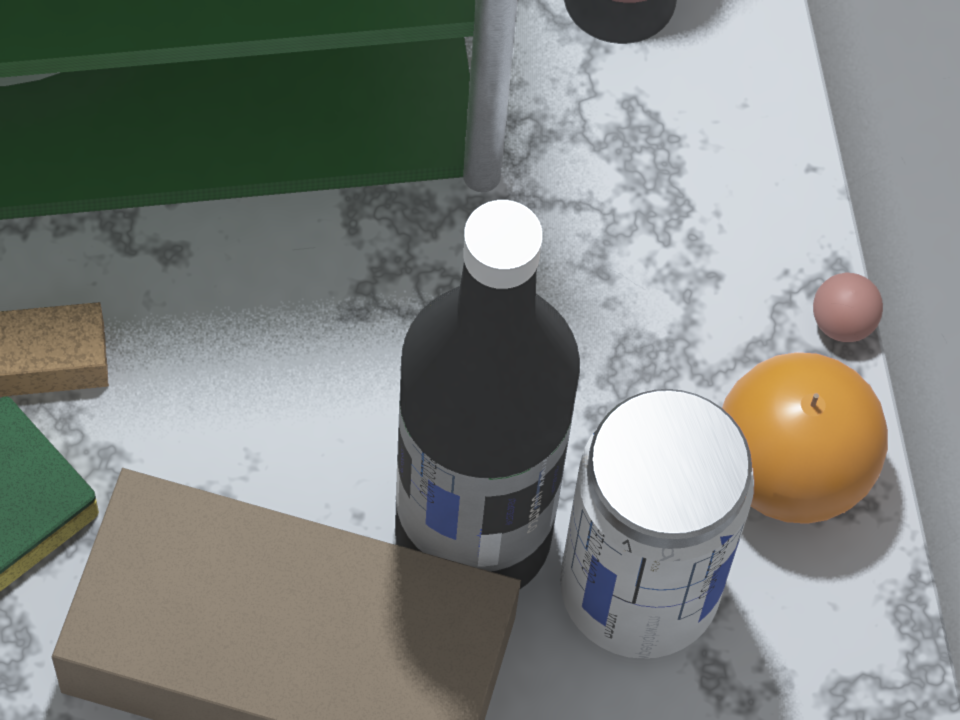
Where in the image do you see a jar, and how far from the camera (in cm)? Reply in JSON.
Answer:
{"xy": [655, 522], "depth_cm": 124.2}

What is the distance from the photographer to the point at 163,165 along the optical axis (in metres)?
1.46

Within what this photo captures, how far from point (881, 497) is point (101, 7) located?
441 millimetres

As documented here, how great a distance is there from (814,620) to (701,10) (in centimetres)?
34.3

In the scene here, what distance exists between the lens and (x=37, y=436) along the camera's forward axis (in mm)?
1383

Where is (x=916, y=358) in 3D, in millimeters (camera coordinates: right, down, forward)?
(348, -1, 2321)

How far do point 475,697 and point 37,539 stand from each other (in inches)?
8.74

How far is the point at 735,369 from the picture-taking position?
4.729 ft

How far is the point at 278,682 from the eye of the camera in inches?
51.48

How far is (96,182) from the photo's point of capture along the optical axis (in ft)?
4.78

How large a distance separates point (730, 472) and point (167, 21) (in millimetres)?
336

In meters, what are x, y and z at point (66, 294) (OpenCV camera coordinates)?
(-0.205, -0.032, 1.444)

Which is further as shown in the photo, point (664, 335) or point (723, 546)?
point (664, 335)

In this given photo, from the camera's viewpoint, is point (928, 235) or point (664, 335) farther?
point (928, 235)

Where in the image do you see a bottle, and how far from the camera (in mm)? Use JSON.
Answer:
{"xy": [486, 406], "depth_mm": 1201}

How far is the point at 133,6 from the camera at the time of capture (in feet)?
4.41

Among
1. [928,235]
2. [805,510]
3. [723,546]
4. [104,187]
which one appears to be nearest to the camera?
[723,546]

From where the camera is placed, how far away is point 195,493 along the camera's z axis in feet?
4.41

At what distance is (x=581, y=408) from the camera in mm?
1429
